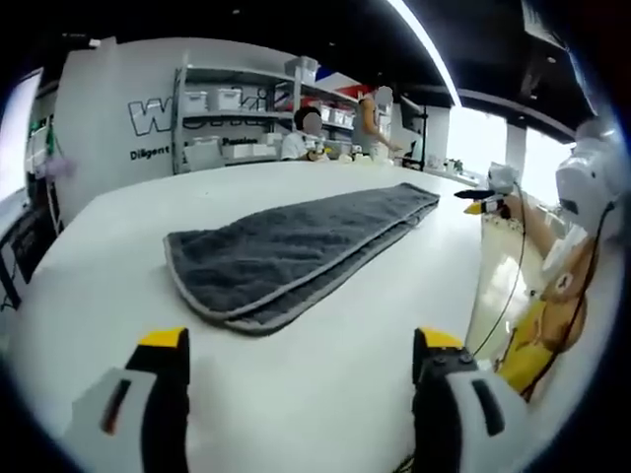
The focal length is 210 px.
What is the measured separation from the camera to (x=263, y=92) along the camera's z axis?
253.2cm

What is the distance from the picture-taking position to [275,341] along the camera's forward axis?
0.141 m

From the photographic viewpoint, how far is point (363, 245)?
26.5cm

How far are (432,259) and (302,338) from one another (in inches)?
8.50

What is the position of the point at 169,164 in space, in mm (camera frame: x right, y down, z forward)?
(-1775, -904, 2037)

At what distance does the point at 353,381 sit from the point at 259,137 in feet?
10.689

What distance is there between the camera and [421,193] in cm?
58.5

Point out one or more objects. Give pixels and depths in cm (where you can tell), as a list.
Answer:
- white table [325, 414]
- towel [297, 252]: 22.8 cm

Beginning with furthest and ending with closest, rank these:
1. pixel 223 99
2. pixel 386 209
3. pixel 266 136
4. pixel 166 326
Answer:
pixel 266 136 > pixel 223 99 > pixel 386 209 > pixel 166 326

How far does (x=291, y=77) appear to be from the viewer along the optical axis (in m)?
2.133

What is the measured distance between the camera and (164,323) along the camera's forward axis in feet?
0.448

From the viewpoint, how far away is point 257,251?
222 mm

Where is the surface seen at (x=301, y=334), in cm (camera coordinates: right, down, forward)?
(-0.7, 7.7, 14.9)

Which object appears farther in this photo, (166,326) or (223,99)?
(223,99)

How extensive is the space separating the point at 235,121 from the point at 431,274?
303.2cm

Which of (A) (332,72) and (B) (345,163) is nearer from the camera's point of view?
(B) (345,163)

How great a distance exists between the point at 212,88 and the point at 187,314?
2954 mm

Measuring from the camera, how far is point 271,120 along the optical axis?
2809mm
